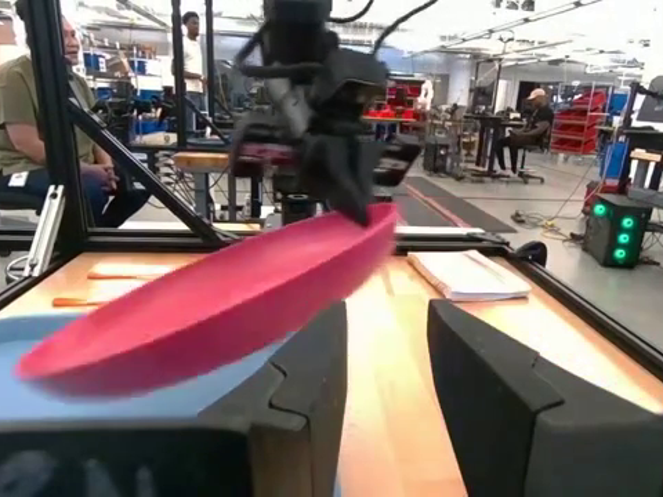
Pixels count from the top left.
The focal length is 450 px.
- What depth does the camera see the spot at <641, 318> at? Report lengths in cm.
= 237
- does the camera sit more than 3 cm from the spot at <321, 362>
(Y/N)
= Y
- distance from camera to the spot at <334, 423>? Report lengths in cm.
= 8
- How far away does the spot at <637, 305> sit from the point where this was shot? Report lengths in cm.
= 252
